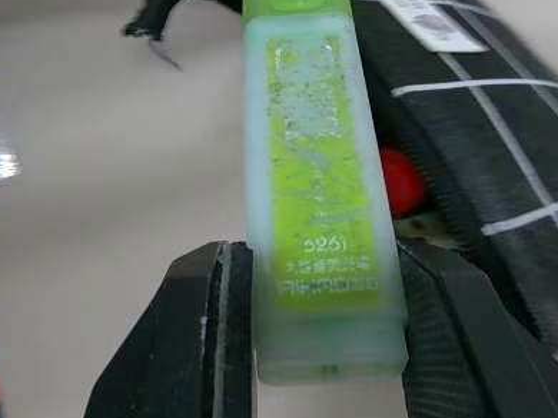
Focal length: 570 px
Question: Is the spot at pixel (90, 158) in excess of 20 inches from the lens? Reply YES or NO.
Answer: NO.

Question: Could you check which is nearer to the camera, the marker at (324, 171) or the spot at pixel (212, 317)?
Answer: The spot at pixel (212, 317).

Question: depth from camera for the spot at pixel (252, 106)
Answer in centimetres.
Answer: 11.2 centimetres.

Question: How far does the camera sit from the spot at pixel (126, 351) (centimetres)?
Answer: 6.7 centimetres.

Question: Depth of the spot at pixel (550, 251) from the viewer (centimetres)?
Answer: 14.2 centimetres.

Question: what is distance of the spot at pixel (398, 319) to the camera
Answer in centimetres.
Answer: 8.6 centimetres.

